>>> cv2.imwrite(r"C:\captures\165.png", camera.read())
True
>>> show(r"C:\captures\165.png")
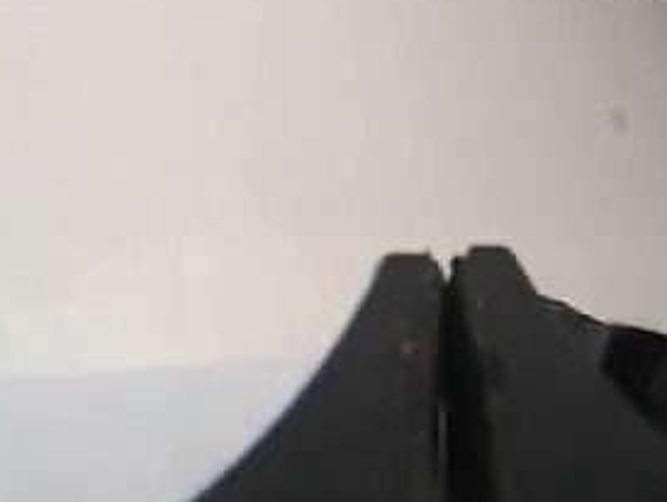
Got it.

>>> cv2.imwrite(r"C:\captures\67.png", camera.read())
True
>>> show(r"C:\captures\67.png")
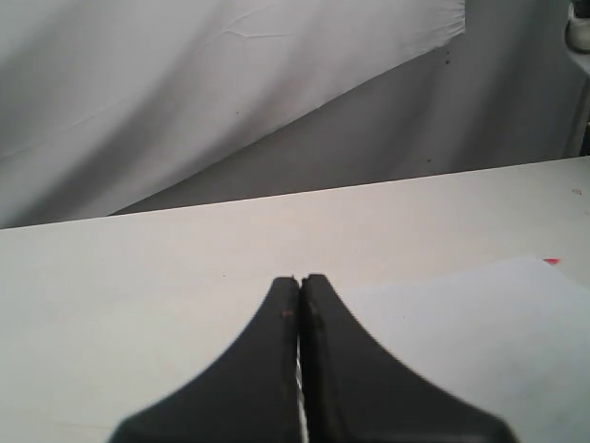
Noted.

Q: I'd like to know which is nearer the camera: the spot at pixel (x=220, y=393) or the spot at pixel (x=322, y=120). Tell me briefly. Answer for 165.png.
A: The spot at pixel (x=220, y=393) is in front.
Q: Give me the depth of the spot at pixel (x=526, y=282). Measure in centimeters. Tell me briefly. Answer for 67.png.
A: 50.7 centimetres, roughly.
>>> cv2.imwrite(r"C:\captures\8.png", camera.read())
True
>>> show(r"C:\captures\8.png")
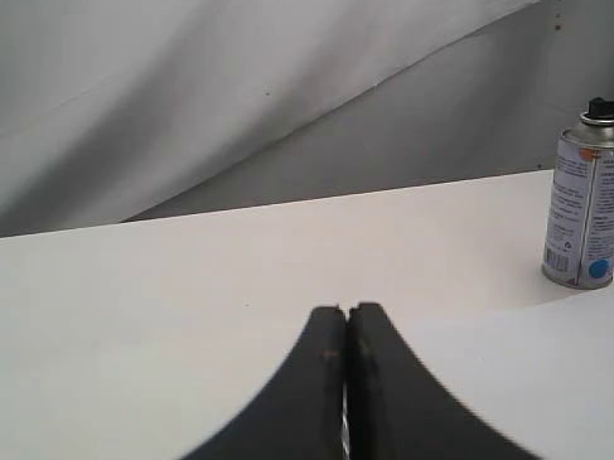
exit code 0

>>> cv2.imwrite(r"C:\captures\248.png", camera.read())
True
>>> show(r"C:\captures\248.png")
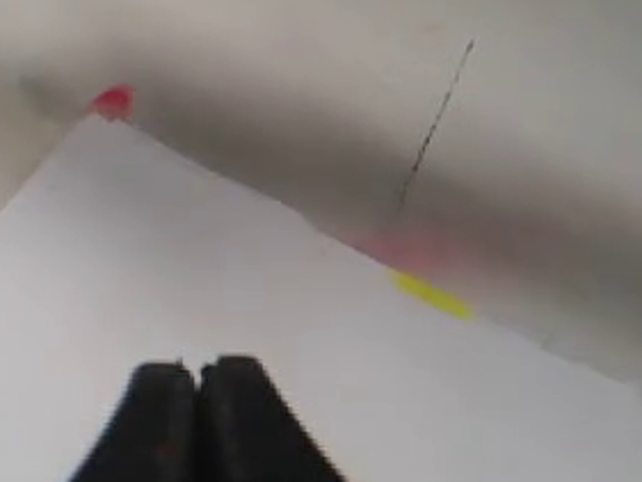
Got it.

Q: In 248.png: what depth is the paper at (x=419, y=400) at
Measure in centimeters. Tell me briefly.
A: 39.0 centimetres.
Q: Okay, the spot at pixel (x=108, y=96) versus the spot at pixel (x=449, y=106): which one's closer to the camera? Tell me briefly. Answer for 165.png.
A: The spot at pixel (x=108, y=96), by the look of it.
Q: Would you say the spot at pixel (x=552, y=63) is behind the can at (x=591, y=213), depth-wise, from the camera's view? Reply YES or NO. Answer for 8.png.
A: YES
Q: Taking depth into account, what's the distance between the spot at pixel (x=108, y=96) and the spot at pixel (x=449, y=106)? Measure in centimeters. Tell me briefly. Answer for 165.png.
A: About 22.2 centimetres.
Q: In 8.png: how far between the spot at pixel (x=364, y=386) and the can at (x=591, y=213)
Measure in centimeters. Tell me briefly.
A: I get 46.5 centimetres.
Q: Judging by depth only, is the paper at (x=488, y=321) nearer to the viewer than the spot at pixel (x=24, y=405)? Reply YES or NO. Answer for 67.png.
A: NO
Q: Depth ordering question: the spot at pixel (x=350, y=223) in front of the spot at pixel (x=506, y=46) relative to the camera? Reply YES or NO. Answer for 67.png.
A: YES
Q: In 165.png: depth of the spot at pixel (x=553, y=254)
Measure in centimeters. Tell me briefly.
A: About 69.7 centimetres from the camera.
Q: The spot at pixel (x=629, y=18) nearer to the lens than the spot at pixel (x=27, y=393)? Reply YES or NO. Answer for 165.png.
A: NO
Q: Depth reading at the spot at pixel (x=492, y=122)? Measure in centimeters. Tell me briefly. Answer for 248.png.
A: Looks like 54.7 centimetres.
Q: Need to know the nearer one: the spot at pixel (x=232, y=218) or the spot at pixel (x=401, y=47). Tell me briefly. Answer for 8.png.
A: Going with the spot at pixel (x=232, y=218).
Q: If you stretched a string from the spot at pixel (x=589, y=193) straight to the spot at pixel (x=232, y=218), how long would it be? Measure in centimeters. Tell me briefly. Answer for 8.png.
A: 37.4 centimetres
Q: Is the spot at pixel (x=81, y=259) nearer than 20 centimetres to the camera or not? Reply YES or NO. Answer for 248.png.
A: NO
